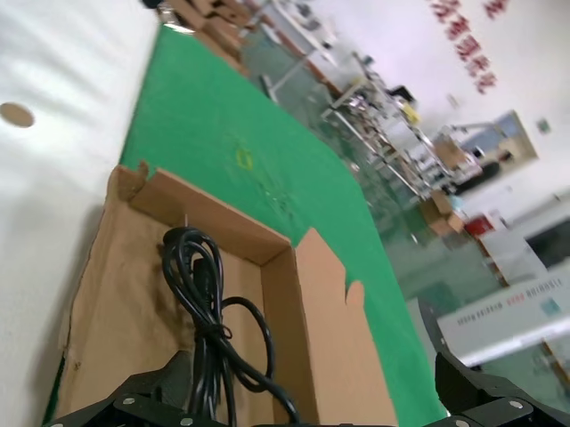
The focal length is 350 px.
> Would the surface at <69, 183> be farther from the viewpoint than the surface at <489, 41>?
No
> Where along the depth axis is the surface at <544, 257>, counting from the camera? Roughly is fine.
Around 5.3 m
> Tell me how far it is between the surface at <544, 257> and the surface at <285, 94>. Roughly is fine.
Around 4.7 m
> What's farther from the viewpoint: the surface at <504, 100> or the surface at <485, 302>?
The surface at <504, 100>
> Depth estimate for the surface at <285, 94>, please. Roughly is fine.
Around 3.7 m
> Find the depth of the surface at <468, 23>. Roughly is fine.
Around 4.3 m
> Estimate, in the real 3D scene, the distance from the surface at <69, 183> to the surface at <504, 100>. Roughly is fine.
Around 6.0 m
